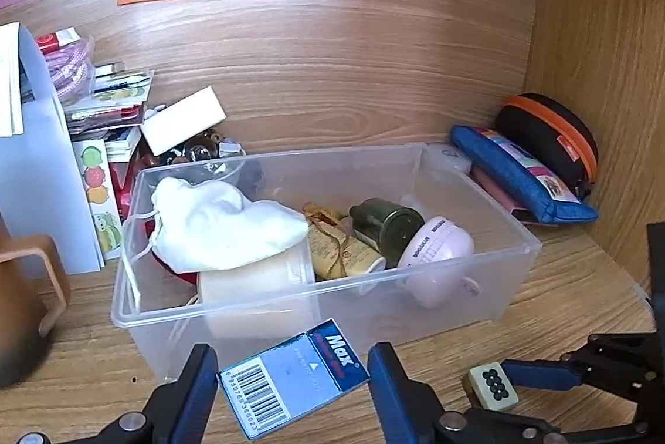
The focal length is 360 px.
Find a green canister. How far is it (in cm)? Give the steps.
Location: (383, 224)
Endpoints: (368, 244), (396, 203)
Span in the image = sqrt((396 - 368)^2 + (244 - 203)^2) = 50 px
True span: about 3.7 cm
Depth = focal length * true span / span in the image = 360 * 3.7 / 50 = 26.6 cm
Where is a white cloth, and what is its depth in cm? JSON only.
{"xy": [207, 227], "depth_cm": 18.8}
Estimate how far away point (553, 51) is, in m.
0.33
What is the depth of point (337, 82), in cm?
36.7
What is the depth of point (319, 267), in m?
0.26
